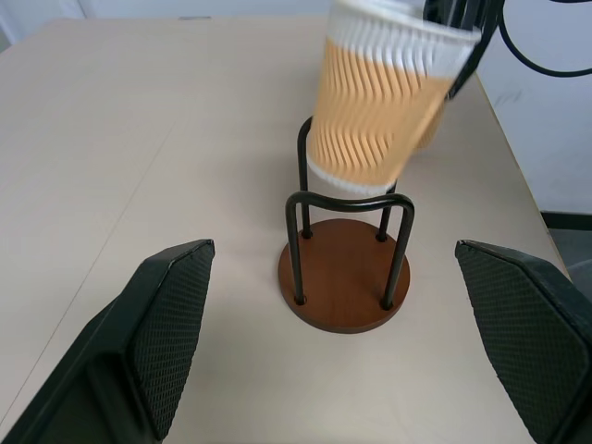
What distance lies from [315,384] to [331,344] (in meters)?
0.03

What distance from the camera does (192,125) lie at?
454 millimetres

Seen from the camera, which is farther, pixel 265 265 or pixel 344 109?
pixel 265 265

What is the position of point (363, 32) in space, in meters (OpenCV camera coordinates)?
(0.030, -0.084, 0.160)

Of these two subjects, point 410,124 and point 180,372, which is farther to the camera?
point 410,124

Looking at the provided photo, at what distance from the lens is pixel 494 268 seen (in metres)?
0.09

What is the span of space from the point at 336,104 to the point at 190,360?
148 millimetres

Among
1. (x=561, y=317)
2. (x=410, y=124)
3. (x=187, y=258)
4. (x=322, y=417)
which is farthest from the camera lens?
(x=322, y=417)

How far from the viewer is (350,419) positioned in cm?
23.3

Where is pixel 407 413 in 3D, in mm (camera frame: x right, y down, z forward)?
(72, 123, 232)

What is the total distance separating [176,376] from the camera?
76mm

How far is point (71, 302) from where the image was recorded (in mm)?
303

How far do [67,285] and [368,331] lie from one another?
0.843 ft

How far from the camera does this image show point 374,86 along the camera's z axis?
172 millimetres

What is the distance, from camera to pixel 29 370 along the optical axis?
267 millimetres

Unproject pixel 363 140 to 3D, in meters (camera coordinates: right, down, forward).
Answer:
(0.036, -0.044, 0.194)

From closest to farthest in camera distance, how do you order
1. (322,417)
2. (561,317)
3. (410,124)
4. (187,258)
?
1. (561,317)
2. (187,258)
3. (410,124)
4. (322,417)

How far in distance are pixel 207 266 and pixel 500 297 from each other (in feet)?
0.24

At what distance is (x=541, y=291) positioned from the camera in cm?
6.9

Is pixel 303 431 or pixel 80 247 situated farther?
pixel 80 247

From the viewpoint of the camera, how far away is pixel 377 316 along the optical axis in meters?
0.26

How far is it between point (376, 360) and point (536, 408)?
19.6 centimetres

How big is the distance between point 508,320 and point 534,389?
1.4 cm
